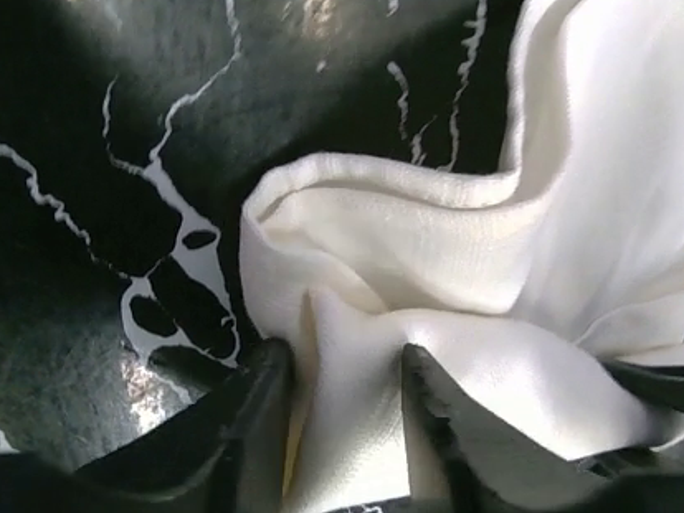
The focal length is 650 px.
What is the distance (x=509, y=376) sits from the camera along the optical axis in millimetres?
177

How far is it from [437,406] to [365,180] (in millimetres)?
64

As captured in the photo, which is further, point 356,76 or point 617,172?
point 617,172

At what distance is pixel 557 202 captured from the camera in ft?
0.637

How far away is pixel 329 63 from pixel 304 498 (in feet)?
0.309

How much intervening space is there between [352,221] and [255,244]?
0.95 inches

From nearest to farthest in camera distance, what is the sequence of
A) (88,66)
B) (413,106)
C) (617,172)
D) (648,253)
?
1. (88,66)
2. (413,106)
3. (617,172)
4. (648,253)

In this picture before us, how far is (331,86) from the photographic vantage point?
0.136 m

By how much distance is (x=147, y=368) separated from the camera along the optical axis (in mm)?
144

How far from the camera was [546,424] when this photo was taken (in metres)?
0.191

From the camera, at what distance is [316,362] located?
14.3 centimetres

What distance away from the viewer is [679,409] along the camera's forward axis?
21.3 centimetres

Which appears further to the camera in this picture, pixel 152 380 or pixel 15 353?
pixel 152 380

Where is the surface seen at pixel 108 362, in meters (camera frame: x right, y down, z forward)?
(-0.050, 0.022, 0.137)

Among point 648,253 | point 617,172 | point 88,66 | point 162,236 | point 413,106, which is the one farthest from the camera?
point 648,253

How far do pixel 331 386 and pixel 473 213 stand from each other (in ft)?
0.187

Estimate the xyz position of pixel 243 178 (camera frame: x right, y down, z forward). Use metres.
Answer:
(-0.020, -0.016, 0.135)

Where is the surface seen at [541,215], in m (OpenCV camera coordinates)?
(0.056, -0.012, 0.179)

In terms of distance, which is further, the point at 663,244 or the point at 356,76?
the point at 663,244

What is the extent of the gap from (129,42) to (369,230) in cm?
6.6

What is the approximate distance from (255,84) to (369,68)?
2.7cm

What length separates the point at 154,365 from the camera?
145mm

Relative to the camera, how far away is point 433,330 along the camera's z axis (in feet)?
0.521
